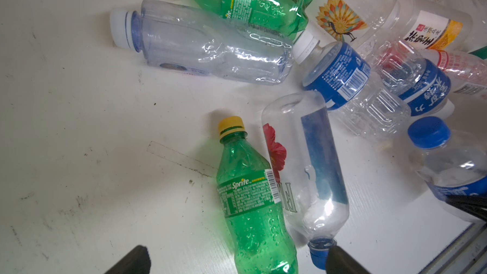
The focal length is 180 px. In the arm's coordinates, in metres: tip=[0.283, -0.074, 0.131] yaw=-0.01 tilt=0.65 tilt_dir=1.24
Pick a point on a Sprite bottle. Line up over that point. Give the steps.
Sprite bottle: pixel (249, 205)
Spot straight below the gripper: (212, 215)
Gap right in the picture ≈ 0.026 m
Gap up in the picture ≈ 0.017 m
Picture right, in the arm's axes = (cos(yaw), sin(yaw)) = (cos(-0.01), sin(-0.01)) = (1.000, -0.010)
Picture up, in the arm's axes = (-sin(yaw), cos(yaw)) = (0.010, 1.000)
Move = gap right * picture right + gap up * picture up = 0.026 * (1.000, -0.010) + 0.017 * (0.010, 1.000) = (0.026, 0.017) m
Goal = tip + move = (0.283, -0.074) + (0.026, 0.017) = (0.309, -0.057) m
Distance to move = sqrt(0.026^2 + 0.017^2) = 0.031 m
Lined up before moving (within 0.02 m)? 0.031 >= 0.02, so no
